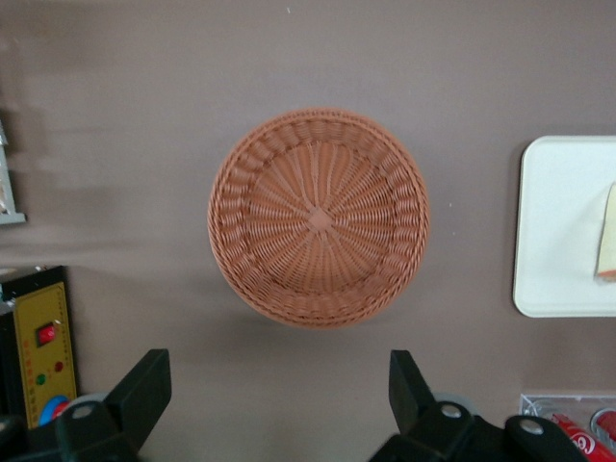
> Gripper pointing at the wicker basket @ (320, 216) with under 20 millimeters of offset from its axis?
nope
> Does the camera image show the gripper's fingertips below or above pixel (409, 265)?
below
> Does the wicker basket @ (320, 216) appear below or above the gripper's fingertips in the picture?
above
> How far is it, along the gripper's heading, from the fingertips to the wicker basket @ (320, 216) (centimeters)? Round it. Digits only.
38
